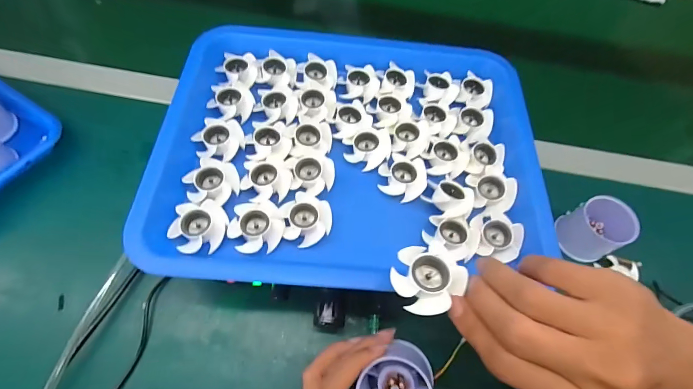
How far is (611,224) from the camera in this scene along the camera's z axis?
0.350 metres

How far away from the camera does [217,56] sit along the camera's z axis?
0.351 metres

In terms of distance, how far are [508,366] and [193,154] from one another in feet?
0.945

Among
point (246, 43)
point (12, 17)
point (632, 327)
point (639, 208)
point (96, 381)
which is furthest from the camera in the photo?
point (12, 17)

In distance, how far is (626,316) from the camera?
0.164m

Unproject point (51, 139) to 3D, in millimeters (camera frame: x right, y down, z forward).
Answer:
(-314, -59, 368)

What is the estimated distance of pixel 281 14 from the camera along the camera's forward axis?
3.531ft

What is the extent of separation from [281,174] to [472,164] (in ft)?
0.577

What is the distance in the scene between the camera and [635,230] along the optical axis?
0.332 metres

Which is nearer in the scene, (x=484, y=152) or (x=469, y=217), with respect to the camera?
(x=469, y=217)

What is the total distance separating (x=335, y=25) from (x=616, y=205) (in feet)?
3.009

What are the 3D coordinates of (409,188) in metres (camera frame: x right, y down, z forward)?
(0.056, -0.005, 0.309)

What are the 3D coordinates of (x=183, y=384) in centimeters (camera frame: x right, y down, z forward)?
(-13.9, 16.2, 29.4)

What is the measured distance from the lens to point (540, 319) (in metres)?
0.168

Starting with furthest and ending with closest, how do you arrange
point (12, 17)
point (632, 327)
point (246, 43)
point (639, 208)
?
1. point (12, 17)
2. point (639, 208)
3. point (246, 43)
4. point (632, 327)

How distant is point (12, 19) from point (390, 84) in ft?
4.478

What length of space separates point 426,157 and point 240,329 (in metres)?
0.235

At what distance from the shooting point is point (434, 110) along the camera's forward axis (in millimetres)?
349

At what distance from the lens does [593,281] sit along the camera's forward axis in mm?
175

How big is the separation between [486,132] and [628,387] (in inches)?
9.12

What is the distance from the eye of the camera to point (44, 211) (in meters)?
0.361

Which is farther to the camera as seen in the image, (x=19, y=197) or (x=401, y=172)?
(x=19, y=197)

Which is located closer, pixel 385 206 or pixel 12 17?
pixel 385 206
